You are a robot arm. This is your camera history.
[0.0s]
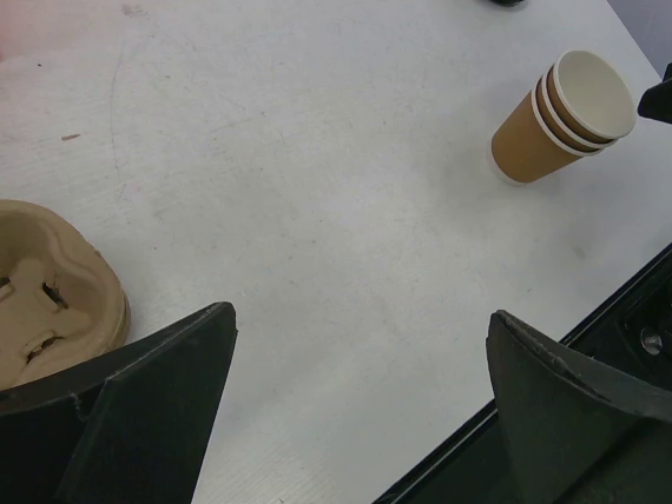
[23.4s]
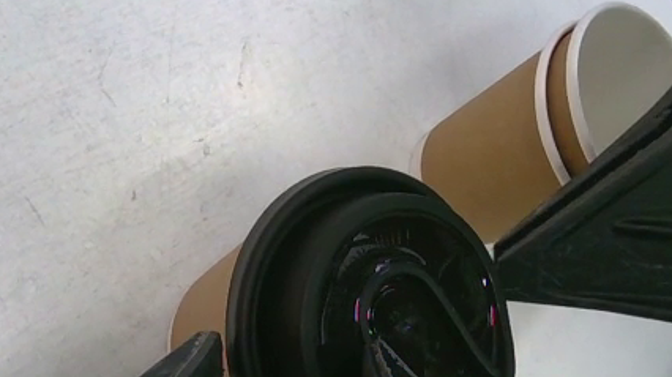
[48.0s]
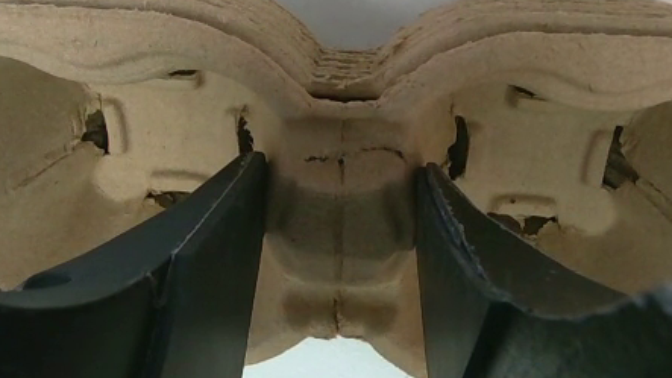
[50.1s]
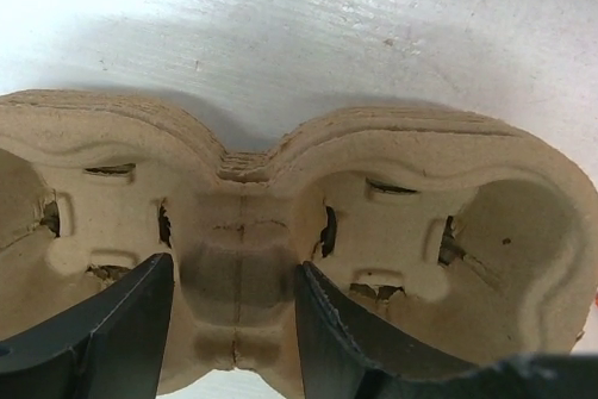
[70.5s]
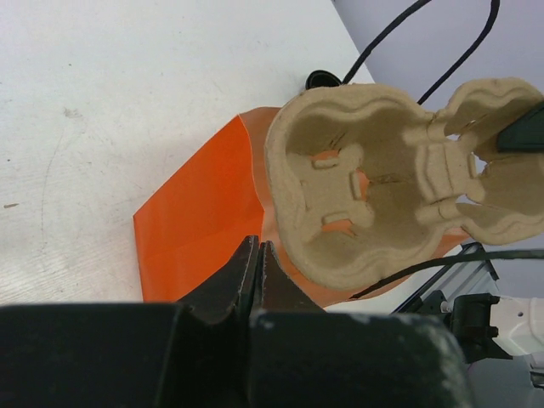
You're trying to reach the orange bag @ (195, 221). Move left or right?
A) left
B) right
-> A)
